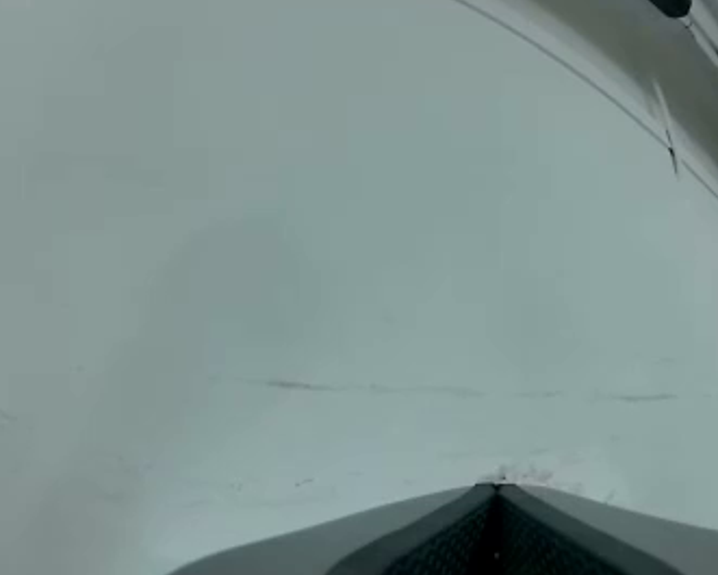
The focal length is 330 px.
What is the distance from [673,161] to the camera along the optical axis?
906 millimetres

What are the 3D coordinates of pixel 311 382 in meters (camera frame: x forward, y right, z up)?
(0.468, -0.071, -0.131)

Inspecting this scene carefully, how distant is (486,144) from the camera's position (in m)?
0.657

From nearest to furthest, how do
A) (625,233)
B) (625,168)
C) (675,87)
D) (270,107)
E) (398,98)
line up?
1. (270,107)
2. (398,98)
3. (625,233)
4. (625,168)
5. (675,87)

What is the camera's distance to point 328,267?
1.707 feet

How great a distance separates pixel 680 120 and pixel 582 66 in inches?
34.86

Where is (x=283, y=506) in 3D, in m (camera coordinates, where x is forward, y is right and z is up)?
(0.409, -0.122, -0.287)

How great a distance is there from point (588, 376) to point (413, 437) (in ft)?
1.355

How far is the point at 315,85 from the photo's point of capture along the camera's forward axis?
603 mm

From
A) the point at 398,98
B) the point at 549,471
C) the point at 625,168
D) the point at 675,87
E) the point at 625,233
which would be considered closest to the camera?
the point at 549,471

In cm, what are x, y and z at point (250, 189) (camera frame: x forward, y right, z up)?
(52.8, -16.9, 14.8)

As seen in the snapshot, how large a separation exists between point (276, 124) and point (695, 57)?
2605mm

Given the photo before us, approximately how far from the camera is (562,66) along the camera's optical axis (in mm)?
840

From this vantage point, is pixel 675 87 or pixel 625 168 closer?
pixel 625 168

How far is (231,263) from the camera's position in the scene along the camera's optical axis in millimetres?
494

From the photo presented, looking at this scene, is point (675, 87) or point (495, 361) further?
point (675, 87)

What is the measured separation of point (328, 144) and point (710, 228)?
1.531 m

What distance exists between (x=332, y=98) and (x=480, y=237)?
14.88 inches

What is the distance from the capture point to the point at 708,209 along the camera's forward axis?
907 mm

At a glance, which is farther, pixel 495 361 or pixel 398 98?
pixel 398 98

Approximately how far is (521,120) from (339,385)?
732mm

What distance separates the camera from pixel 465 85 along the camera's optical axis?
0.691 meters

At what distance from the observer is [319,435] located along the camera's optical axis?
448 millimetres
